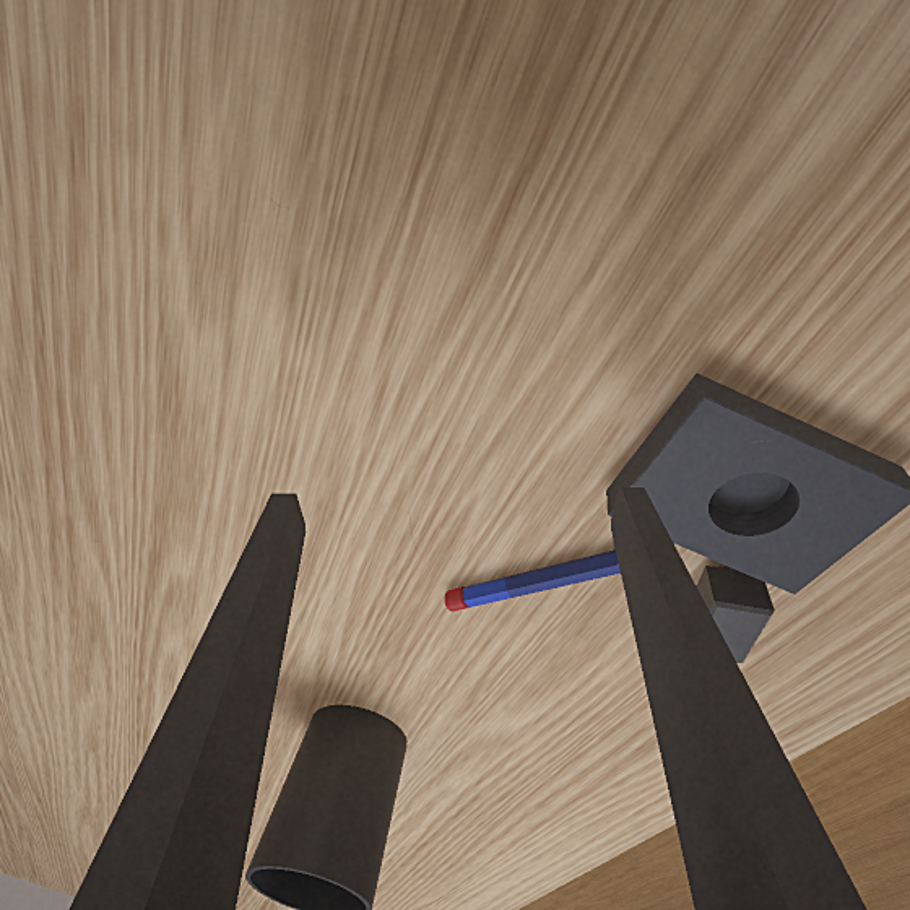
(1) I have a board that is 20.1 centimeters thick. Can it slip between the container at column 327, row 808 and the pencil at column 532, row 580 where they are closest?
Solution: no
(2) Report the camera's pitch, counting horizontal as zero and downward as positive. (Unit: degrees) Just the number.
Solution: 52
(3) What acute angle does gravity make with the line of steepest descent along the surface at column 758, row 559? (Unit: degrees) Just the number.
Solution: 90
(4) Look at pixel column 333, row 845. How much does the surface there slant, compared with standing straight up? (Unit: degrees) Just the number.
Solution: 2
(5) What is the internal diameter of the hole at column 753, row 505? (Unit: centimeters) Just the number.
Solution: 2.5
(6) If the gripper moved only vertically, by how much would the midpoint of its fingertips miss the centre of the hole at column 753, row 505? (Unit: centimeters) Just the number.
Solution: 8.5
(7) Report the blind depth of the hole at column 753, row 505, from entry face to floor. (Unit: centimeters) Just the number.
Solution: 1.0
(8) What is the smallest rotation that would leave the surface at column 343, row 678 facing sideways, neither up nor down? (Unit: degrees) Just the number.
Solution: 90
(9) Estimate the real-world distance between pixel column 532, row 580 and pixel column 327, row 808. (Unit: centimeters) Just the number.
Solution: 15.5
